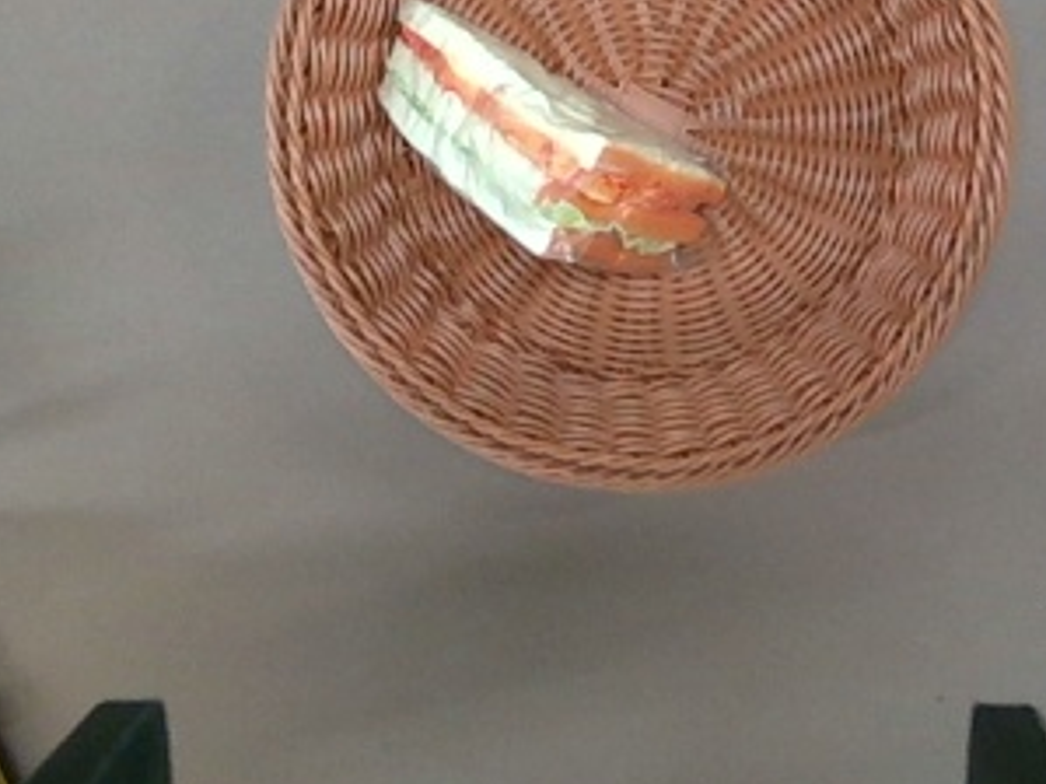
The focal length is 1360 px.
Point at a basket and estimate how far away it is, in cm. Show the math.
Position in the image: (809, 313)
Edge pixels: (267, 115), (1009, 115)
Span in the image = 1009 - 267 = 742 px
Actual span ≈ 29.1 cm
Distance from the camera = focal length × actual span / span in the image = 1360 × 29.1 / 742 = 53.3 cm
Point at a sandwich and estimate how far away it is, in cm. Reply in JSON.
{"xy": [543, 138], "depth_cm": 47.1}
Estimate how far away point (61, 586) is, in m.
0.622
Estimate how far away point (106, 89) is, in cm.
57.9
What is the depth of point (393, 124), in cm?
57.2
